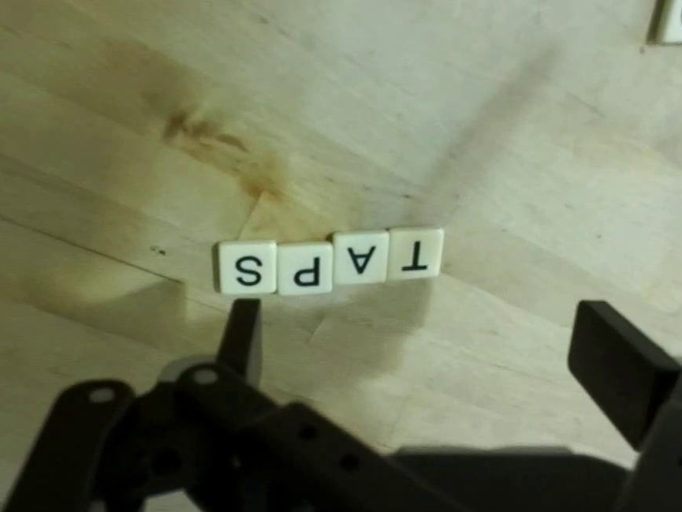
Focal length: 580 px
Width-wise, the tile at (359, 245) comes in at 1.8 centimetres.
